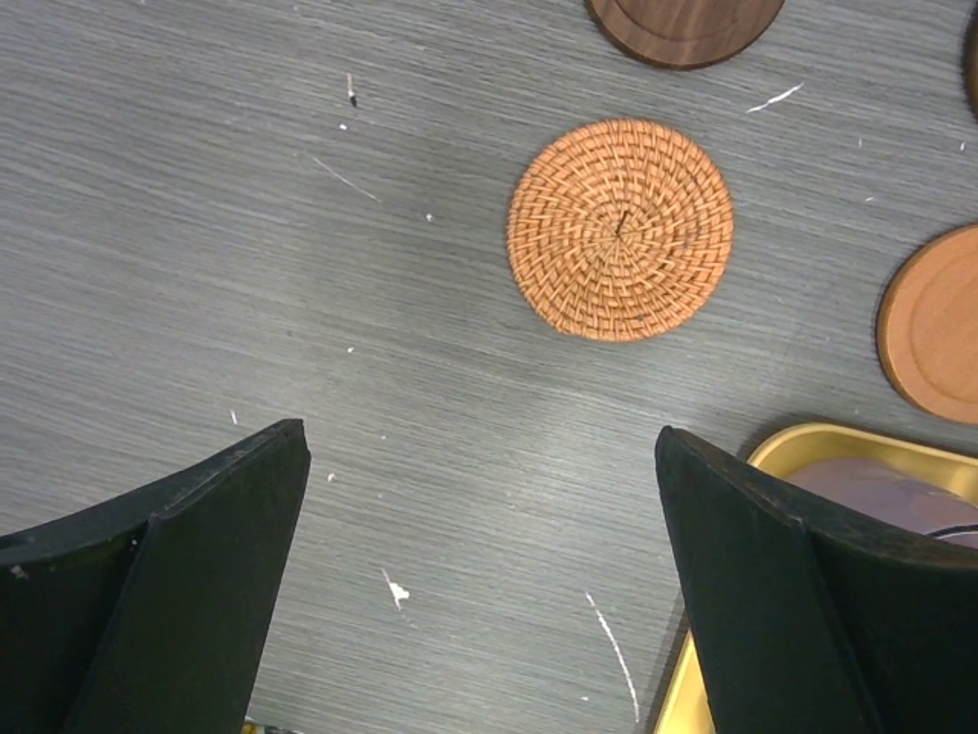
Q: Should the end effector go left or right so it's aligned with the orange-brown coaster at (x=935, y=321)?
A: Right, judging by the image.
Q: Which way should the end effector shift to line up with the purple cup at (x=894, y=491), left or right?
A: Right, no doubt.
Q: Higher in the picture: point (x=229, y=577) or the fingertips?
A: The fingertips are higher in the picture.
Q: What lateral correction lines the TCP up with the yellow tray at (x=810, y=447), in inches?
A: Maybe 5.9 in to the right.
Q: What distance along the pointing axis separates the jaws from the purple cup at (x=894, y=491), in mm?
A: Looks like 28 mm.
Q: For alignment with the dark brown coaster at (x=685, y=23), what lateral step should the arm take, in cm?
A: About 8.3 cm to the right.
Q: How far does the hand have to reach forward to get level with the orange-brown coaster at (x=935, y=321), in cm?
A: Something like 10.3 cm.
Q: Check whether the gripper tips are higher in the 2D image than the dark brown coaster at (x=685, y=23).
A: No.
